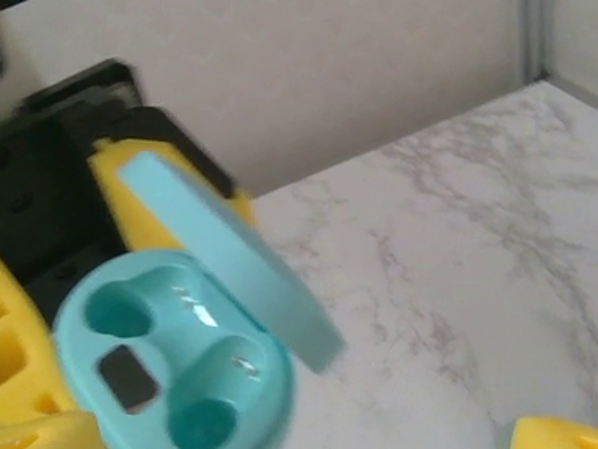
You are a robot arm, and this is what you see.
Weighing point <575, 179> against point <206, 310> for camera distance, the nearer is point <206, 310>.
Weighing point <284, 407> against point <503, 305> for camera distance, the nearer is point <284, 407>.
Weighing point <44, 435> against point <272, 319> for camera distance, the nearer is point <44, 435>.
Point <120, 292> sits 5 in from the camera.
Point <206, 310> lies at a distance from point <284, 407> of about 1 in.
